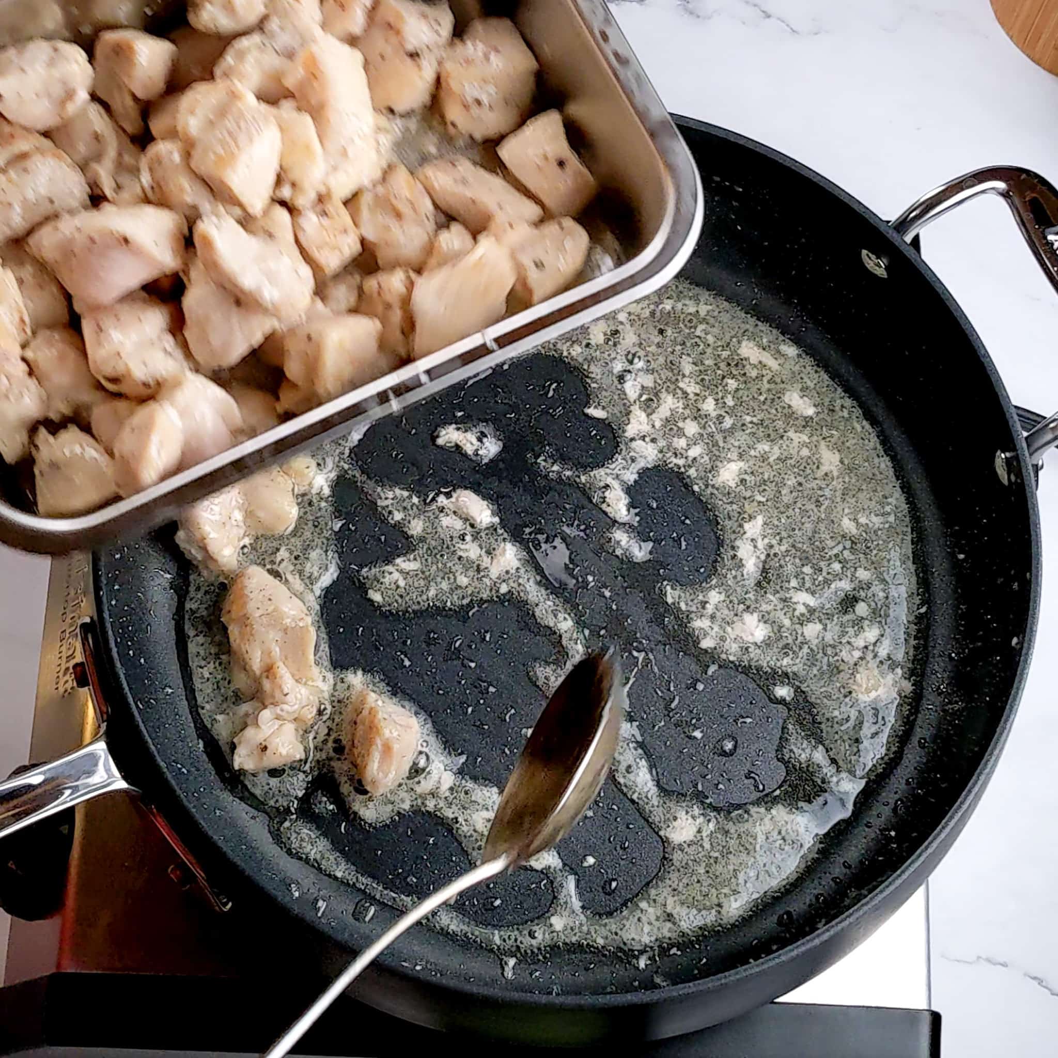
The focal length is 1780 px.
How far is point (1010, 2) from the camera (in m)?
0.733
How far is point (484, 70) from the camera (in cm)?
51.9
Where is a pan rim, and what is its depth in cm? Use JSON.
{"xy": [879, 895], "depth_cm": 51.6}
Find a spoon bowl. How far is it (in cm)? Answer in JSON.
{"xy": [560, 762], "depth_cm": 50.0}
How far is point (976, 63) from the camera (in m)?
0.740
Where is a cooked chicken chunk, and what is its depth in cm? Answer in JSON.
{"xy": [338, 111], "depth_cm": 50.3}
